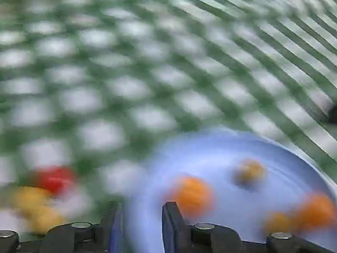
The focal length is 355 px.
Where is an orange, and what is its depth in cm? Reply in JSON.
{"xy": [192, 195], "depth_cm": 28.8}
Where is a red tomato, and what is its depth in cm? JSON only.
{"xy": [55, 179], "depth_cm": 31.3}
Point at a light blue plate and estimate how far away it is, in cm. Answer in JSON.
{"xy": [216, 154], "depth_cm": 35.6}
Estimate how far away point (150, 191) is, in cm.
31.0
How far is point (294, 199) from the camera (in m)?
0.325
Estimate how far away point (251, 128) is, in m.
0.409
